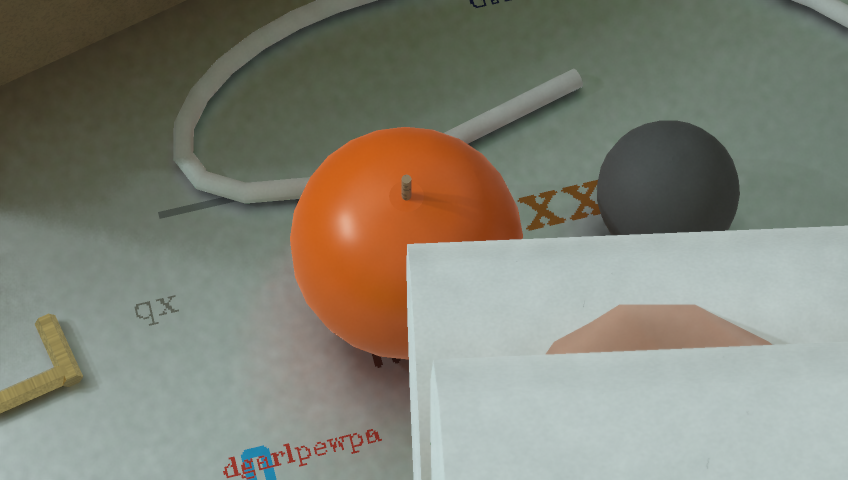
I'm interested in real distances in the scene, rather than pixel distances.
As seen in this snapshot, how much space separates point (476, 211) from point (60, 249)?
0.130 m

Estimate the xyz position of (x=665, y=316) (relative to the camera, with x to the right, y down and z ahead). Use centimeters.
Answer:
(4.4, 1.4, 41.4)

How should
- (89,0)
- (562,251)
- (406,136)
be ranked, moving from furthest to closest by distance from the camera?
(89,0) > (406,136) > (562,251)

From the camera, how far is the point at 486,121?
0.659 meters

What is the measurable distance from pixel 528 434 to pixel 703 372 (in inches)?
1.10

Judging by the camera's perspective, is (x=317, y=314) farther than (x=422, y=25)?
No

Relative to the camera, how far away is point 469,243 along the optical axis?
0.457 m

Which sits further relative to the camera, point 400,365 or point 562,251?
point 400,365

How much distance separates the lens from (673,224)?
0.617 metres

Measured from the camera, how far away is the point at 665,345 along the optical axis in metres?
0.378

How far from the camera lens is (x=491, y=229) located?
59.6cm

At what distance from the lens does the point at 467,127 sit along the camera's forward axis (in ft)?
2.160

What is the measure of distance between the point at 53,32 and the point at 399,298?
0.145 m

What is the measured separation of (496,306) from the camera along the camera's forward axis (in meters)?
0.431

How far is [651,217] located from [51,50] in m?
0.186

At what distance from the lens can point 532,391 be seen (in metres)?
0.292

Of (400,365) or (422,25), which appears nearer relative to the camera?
(400,365)

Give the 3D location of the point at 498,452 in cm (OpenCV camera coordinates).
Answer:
(0.9, 2.6, 28.2)

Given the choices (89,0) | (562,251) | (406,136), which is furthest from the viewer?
(89,0)

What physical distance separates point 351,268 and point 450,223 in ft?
0.093

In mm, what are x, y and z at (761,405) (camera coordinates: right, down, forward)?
(43, 21, 288)

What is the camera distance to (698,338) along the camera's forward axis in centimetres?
38.6

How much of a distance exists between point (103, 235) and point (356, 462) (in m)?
0.100
